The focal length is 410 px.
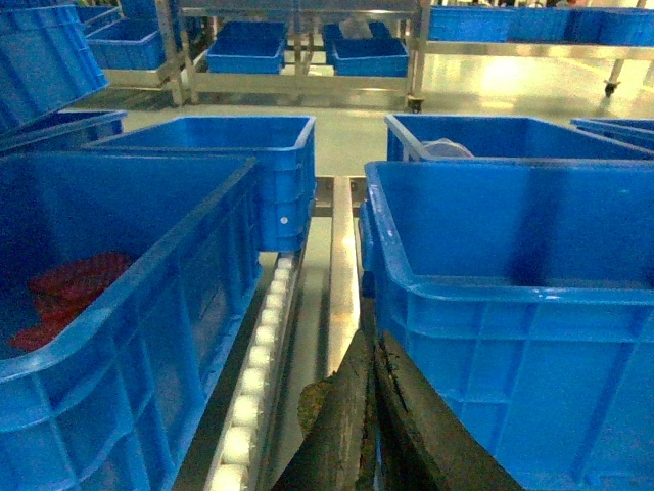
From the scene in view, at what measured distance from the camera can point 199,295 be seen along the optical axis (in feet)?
1.205

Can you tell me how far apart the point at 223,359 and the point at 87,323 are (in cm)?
22.5

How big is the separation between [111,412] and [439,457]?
8.84 inches

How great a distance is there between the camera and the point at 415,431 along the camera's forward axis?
2.82 inches

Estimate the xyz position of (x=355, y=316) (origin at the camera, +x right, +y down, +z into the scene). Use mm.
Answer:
(19, 70, 460)

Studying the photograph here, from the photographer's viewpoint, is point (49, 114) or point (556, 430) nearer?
point (556, 430)

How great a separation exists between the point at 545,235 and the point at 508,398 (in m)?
0.375

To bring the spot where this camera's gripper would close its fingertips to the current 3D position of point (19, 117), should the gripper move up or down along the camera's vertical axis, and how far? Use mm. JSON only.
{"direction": "up", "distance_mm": 255}

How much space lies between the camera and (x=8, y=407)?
0.177m

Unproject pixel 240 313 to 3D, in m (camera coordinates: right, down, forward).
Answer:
(-0.115, 0.071, 0.488)

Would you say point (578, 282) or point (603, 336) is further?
point (578, 282)

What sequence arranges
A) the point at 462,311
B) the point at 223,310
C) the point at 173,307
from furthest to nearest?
1. the point at 223,310
2. the point at 173,307
3. the point at 462,311

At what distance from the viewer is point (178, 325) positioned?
0.319 m

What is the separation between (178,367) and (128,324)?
0.095m

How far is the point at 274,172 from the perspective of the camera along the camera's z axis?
0.601 metres

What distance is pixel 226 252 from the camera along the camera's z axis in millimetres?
445

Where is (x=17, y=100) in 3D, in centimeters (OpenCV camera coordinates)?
(-54.6, -26.1, 69.8)

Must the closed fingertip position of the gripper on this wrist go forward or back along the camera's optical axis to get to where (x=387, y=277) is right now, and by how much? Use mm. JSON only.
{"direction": "forward", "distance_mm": 151}

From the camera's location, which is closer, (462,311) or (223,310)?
(462,311)

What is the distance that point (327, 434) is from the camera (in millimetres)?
69

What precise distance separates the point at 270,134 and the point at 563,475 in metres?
0.863

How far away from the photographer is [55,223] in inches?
23.43

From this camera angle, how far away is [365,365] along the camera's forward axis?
84mm

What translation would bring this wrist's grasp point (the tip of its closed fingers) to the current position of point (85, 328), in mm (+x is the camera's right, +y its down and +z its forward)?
(-130, 14, 97)

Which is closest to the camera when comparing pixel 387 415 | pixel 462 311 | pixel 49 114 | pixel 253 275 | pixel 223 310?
pixel 387 415

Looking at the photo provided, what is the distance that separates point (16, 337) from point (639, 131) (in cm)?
104.8

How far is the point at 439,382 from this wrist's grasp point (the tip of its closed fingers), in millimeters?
171
